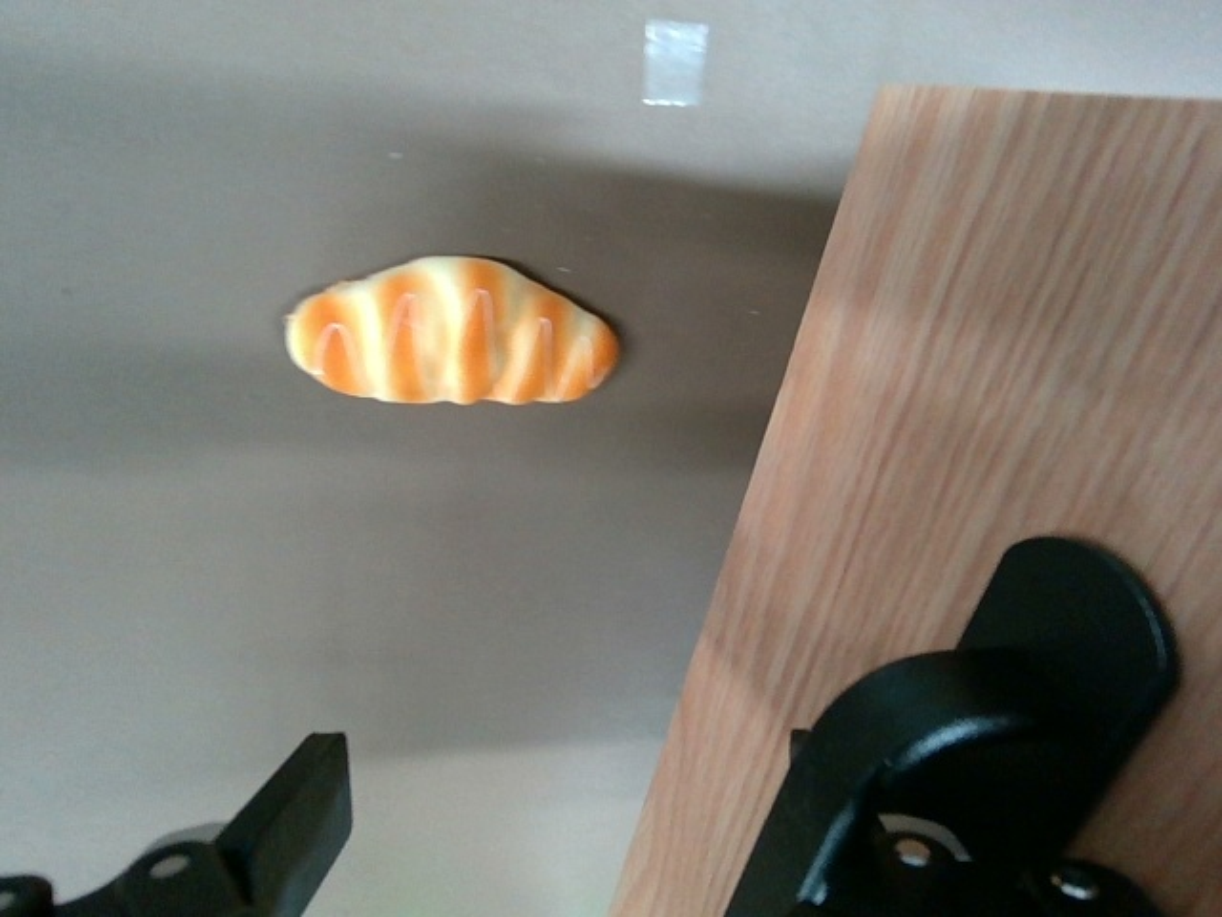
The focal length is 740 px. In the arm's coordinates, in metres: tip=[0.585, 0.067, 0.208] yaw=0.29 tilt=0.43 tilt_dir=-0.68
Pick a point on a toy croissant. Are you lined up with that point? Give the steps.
Toy croissant: at (451, 333)
Where the gripper would land: (480, 393)
Error right in the image ≈ -0.009 m
Error up in the image ≈ 0.028 m
Image right, in the arm's axes = (cos(yaw), sin(yaw)) = (cos(0.29), sin(0.29)) = (0.958, 0.286)
Image up, in the arm's axes = (-sin(yaw), cos(yaw)) = (-0.286, 0.958)
Move = error right × image right + error up × image up = -0.009 × (0.958, 0.286) + 0.028 × (-0.286, 0.958) = (-0.017, 0.024) m
New position = tip + move = (0.585, 0.067) + (-0.017, 0.024) = (0.568, 0.091) m
Distance to move = √((-0.017)² + 0.024²) = 0.029 m
Lined up (within 0.02 m)? 0.029 ≥ 0.02, so no
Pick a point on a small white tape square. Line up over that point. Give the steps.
Small white tape square: at (674, 62)
Where the gripper would land: (480, 393)
Error right in the image ≈ 0.094 m
Error up in the image ≈ 0.122 m
Image right, in the arm's axes = (cos(yaw), sin(yaw)) = (cos(0.29), sin(0.29)) = (0.958, 0.286)
Image up, in the arm's axes = (-sin(yaw), cos(yaw)) = (-0.286, 0.958)
Move = error right × image right + error up × image up = 0.094 × (0.958, 0.286) + 0.122 × (-0.286, 0.958) = (0.055, 0.144) m
New position = tip + move = (0.585, 0.067) + (0.055, 0.144) = (0.640, 0.211) m
Distance to move = √(0.055² + 0.144²) = 0.154 m
Already lined up (within 0.02 m)? 0.154 ≥ 0.02, so no
